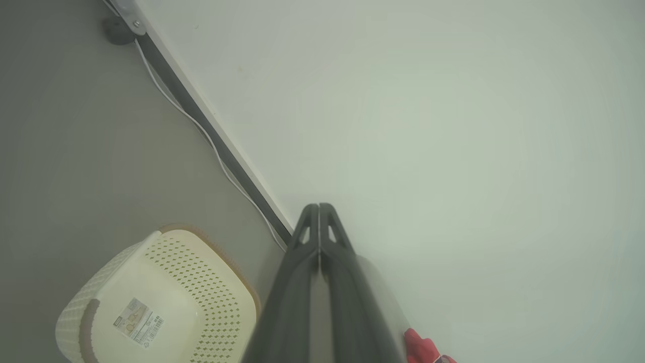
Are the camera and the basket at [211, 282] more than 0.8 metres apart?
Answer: No
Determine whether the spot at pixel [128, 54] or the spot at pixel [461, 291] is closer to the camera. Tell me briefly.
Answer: Should be the spot at pixel [128, 54].
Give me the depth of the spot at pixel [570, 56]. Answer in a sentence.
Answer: Its depth is about 0.48 metres.
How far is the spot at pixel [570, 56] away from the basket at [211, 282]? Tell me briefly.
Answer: roughly 0.88 metres
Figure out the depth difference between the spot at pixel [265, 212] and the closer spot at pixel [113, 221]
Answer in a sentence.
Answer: Depth difference is 0.43 metres.
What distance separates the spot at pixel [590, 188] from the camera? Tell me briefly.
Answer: Roughly 0.64 metres.
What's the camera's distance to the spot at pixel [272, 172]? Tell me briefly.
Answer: Depth: 0.79 metres.
